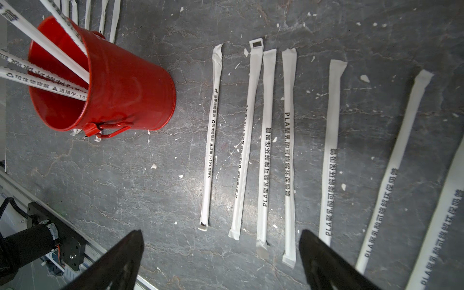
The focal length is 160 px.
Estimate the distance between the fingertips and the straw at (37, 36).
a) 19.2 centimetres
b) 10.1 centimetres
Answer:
a)
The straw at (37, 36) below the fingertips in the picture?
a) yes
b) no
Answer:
b)
